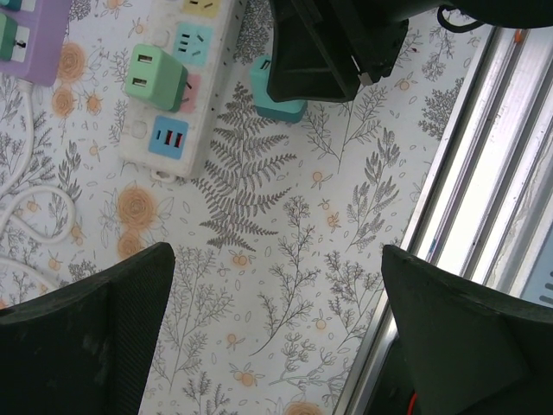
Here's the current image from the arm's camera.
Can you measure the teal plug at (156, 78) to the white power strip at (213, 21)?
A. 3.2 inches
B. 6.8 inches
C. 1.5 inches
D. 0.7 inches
A
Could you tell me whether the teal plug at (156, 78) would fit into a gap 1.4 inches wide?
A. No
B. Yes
A
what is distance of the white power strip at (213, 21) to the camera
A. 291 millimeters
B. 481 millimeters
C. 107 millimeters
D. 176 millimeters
A
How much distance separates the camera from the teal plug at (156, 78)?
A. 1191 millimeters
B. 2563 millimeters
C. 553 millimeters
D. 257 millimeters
D
